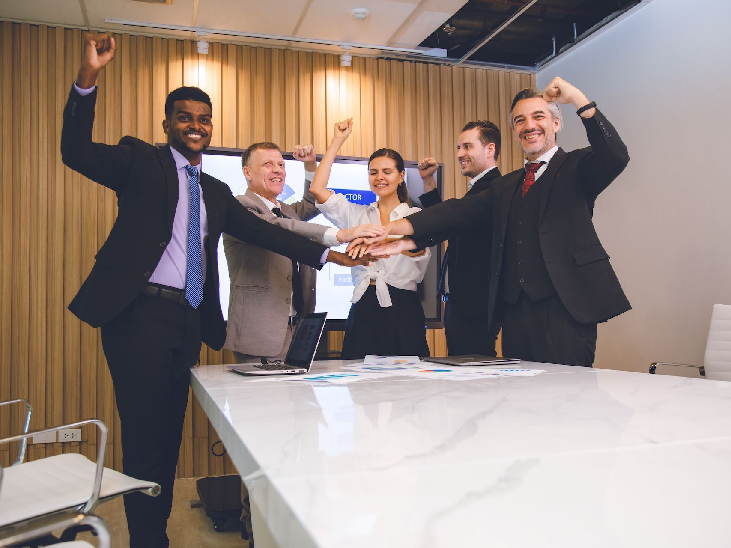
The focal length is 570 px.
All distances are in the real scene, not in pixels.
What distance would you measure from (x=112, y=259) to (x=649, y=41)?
4.04 m

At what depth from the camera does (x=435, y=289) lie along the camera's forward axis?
4211mm

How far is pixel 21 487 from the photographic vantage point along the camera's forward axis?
5.19 feet

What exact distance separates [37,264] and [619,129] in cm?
443

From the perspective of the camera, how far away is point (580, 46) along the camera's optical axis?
4.87m

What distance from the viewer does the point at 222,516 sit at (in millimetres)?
2990

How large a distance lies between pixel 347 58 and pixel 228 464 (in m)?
3.30

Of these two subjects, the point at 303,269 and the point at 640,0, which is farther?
the point at 640,0

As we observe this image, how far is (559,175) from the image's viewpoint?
2398mm

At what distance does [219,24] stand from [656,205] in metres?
3.45

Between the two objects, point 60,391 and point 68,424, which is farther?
point 60,391

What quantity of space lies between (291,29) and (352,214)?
5.98 feet

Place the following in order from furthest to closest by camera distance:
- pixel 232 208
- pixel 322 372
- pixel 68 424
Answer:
pixel 232 208
pixel 322 372
pixel 68 424

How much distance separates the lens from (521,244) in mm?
2365

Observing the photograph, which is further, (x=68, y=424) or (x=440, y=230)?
(x=440, y=230)

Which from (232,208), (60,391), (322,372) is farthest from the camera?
(60,391)

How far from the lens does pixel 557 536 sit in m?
0.49

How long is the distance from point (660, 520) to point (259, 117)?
4.46m

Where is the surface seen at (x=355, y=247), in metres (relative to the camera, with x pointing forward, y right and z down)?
(2.67, -0.05, -0.12)

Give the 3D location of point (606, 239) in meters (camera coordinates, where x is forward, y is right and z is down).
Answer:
(4.63, 1.96, -0.28)

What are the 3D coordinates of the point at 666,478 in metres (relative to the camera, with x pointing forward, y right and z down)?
(0.64, 0.34, 0.23)

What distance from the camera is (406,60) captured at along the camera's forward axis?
5.03 meters

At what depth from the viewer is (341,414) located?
42.6 inches
